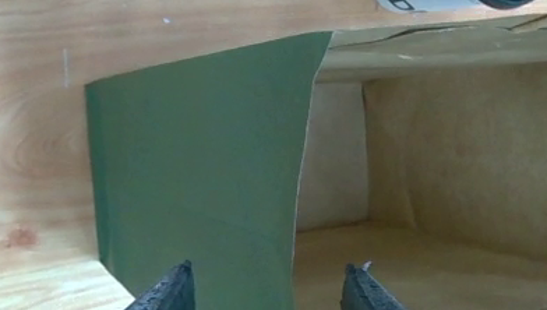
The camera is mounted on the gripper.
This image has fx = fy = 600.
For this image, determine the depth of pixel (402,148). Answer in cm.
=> Estimated at 42.2 cm.
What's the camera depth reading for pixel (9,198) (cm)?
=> It's roughly 35.2 cm from the lens.
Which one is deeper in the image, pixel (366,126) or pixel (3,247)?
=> It's pixel (366,126).
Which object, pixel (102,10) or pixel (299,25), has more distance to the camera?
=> Pixel (299,25).
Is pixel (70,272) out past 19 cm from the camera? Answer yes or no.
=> Yes.
